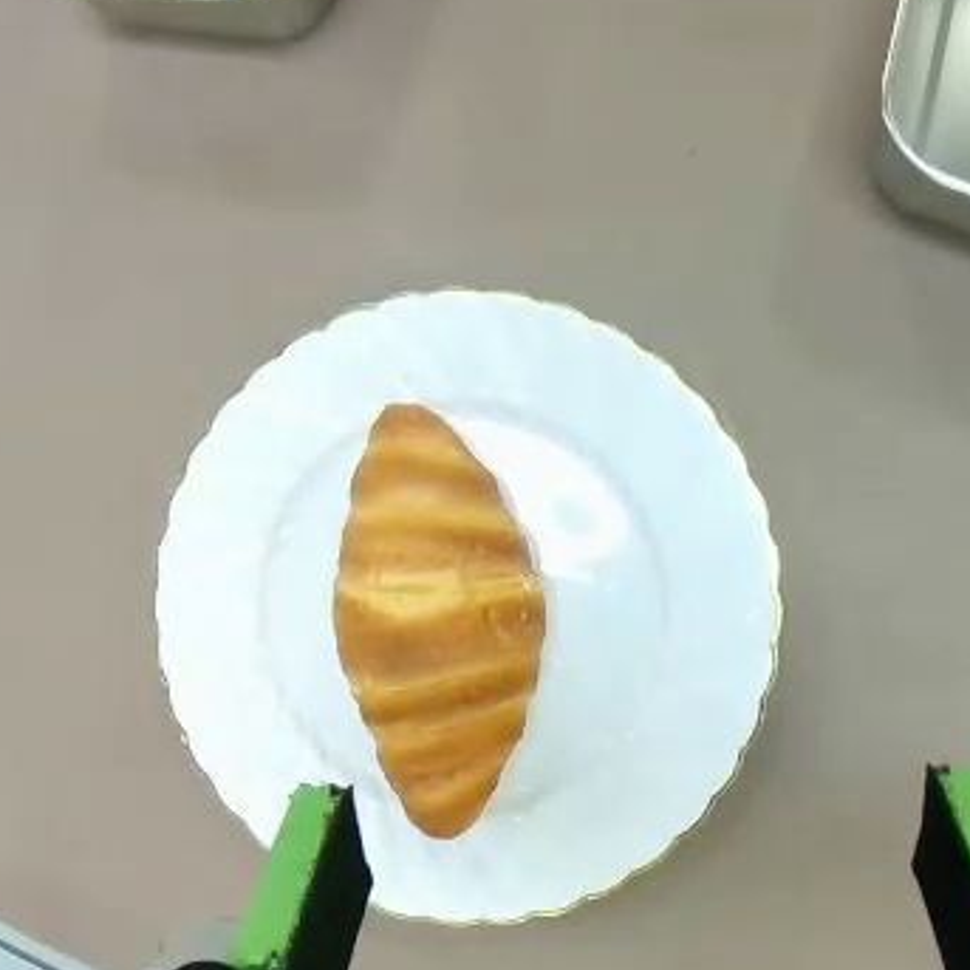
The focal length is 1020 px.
| object width the bread at (439,592) | 6.9cm. |
| the bread at (439,592) len | 14.3cm. |
| d(the round white plate at (629,487), the bread at (439,592)) | 7.8cm. |
